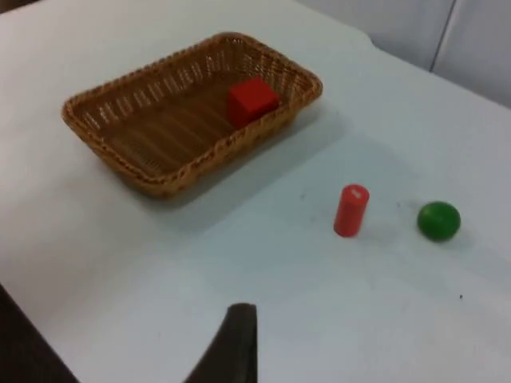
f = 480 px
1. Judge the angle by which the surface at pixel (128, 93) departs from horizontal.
76°
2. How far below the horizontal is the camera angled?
46°
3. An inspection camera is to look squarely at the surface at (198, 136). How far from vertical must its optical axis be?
0°
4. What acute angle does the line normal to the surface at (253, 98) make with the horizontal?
86°
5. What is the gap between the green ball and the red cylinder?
6.1cm
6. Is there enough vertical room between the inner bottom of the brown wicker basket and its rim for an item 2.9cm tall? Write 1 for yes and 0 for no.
1
